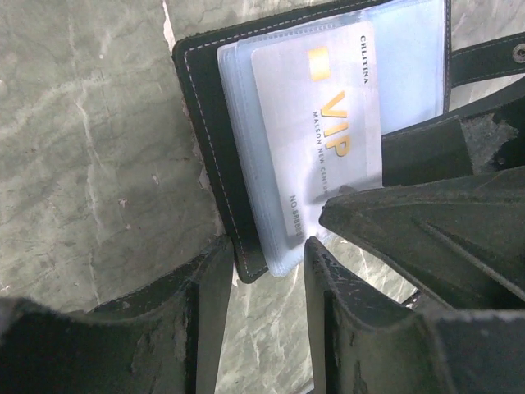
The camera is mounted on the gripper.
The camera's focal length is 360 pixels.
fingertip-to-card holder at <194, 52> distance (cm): 7.7
